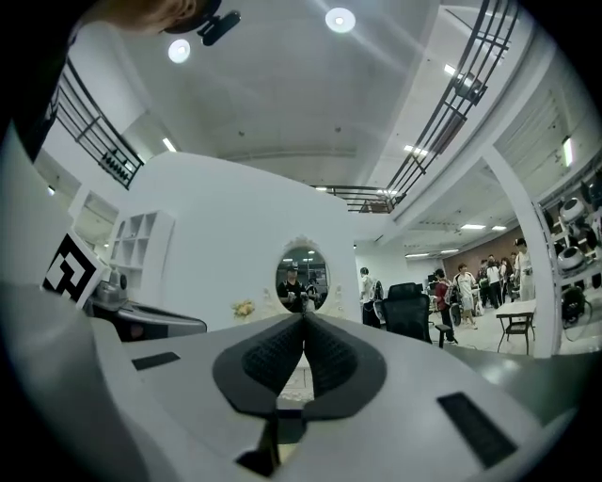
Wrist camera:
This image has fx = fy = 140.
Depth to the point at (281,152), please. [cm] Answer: 514.1 centimeters
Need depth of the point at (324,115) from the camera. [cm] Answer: 382.7 centimeters
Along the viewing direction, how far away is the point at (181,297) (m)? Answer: 1.149 meters
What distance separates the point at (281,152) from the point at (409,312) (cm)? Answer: 610.8 centimeters
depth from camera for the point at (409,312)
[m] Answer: 1.342 meters
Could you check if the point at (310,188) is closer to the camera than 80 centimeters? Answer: Nope
